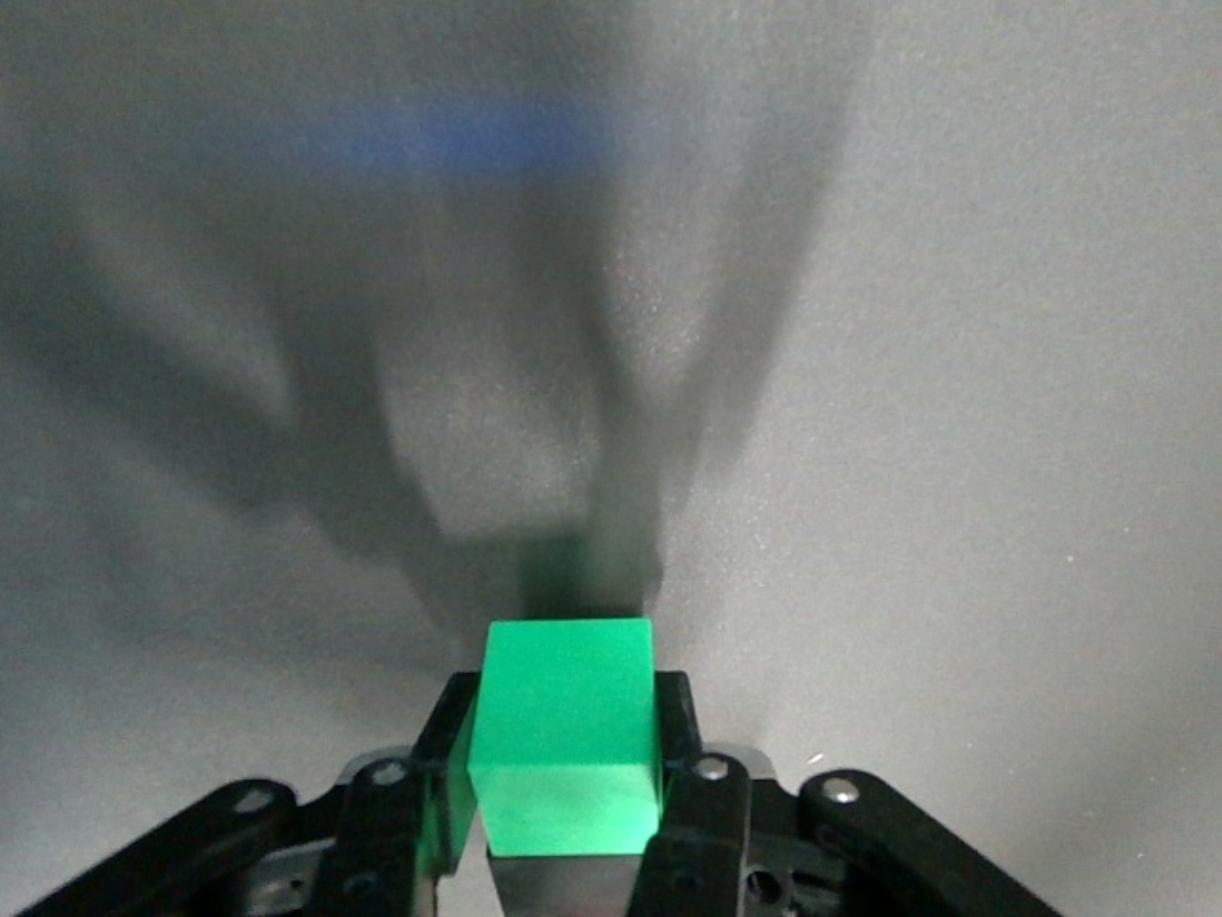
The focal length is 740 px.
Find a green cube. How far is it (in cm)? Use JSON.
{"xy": [562, 765], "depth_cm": 12.8}
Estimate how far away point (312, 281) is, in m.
0.117
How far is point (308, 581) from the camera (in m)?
0.155
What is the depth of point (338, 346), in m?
0.124
